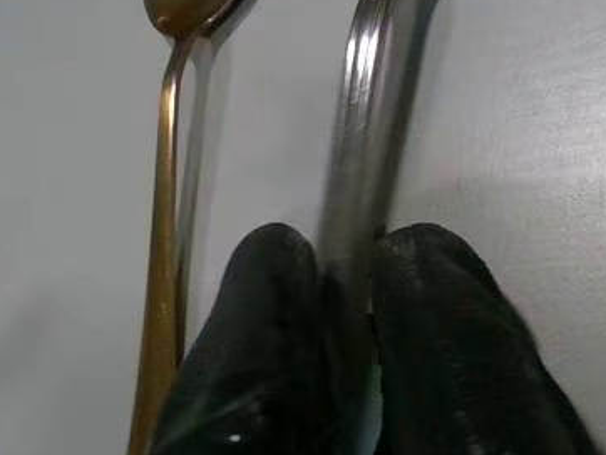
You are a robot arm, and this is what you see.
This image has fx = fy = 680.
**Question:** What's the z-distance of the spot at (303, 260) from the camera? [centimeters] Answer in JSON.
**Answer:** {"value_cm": 9.1}

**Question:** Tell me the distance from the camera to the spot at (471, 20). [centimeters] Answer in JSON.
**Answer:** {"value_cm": 11.1}

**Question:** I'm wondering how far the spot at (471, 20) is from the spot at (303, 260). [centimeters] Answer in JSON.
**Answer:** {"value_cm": 5.2}

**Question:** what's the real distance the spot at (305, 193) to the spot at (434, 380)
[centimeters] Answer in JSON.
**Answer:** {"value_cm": 5.5}

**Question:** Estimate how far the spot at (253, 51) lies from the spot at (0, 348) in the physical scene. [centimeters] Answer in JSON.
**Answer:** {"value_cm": 9.8}

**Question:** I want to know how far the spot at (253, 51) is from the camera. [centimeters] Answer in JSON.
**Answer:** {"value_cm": 14.0}

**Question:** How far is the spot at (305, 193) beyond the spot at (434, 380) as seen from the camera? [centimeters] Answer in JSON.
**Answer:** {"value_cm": 4.9}

